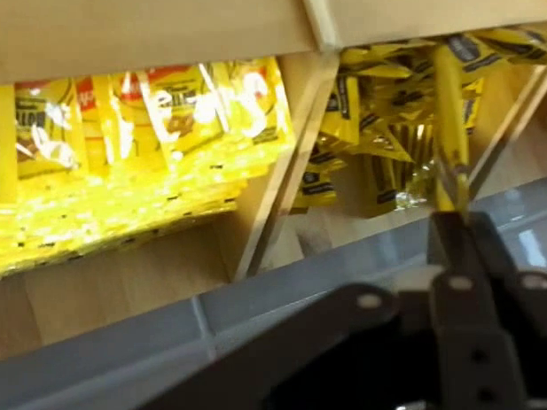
[INFO] measured depth of the surface at (522, 160): 48.5 cm
[INFO] est. distance the surface at (193, 391) to the surface at (437, 248): 7.4 cm
[INFO] camera depth of the surface at (193, 391): 9.8 cm
[INFO] more remote of the surface at (97, 95) and the surface at (153, 409): the surface at (97, 95)
[INFO] the surface at (437, 248) depth estimate: 14.9 cm
[INFO] d(the surface at (97, 95), the surface at (22, 137)): 2.9 cm
[INFO] Euclidean the surface at (153, 409)–the surface at (522, 160): 44.7 cm
[INFO] the surface at (143, 114) camera range: 24.5 cm
